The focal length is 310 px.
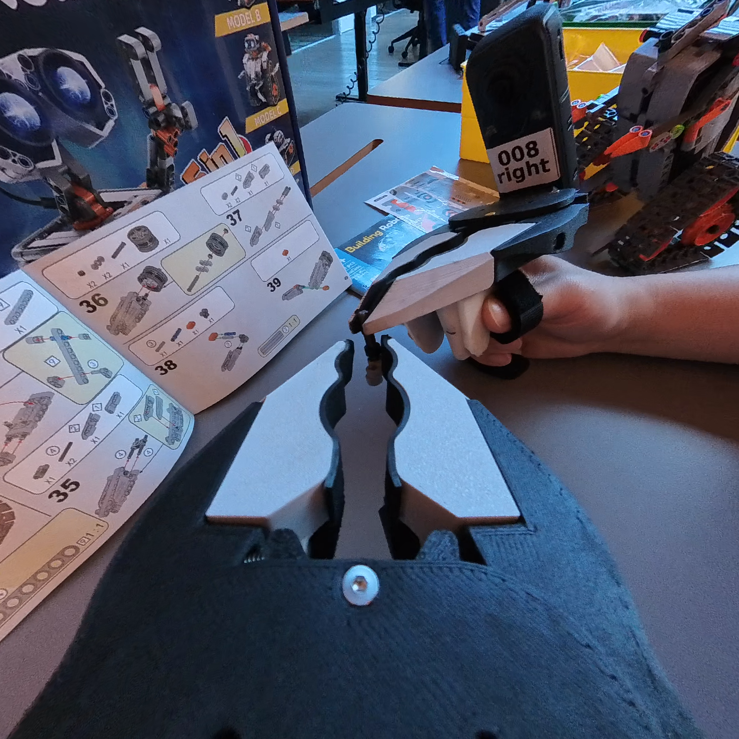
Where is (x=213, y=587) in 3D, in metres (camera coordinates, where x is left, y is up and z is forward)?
(0.025, -0.035, 0.050)

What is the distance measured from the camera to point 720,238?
291 mm

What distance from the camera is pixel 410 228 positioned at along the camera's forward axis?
0.36 metres

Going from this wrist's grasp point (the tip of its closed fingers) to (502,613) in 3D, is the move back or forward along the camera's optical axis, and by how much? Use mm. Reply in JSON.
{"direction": "back", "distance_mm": 106}

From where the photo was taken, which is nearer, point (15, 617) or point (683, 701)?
point (683, 701)

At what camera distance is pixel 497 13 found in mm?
862

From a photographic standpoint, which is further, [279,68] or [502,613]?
[279,68]

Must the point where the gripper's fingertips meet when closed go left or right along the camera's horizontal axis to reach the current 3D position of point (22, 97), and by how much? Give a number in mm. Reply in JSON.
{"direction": "left", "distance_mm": 149}

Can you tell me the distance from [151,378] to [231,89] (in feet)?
0.64

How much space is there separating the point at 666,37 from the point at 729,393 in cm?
24.3

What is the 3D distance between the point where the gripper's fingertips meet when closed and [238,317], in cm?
12.6

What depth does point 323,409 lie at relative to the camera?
0.09 m

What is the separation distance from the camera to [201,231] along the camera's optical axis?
0.678ft

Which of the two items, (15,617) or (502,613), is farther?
(15,617)

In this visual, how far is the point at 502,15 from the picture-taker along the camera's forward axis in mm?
872

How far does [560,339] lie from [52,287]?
307 mm

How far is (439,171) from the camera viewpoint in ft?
1.43

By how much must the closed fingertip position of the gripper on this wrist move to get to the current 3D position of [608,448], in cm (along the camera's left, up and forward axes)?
(-15.5, -6.6, 4.7)

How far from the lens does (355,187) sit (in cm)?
42.8

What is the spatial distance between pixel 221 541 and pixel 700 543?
0.24 meters

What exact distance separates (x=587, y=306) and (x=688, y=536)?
5.39 inches

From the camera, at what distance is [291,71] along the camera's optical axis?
11.960ft

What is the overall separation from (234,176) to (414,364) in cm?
20.6

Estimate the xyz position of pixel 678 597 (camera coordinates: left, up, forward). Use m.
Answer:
(-0.154, -0.114, 0.155)

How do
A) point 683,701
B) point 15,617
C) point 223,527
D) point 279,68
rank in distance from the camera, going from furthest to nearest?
point 279,68, point 15,617, point 683,701, point 223,527

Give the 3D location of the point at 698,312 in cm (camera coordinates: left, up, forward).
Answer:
(-20.9, 3.6, 19.7)

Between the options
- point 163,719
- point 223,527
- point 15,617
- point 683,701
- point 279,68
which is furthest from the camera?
point 279,68
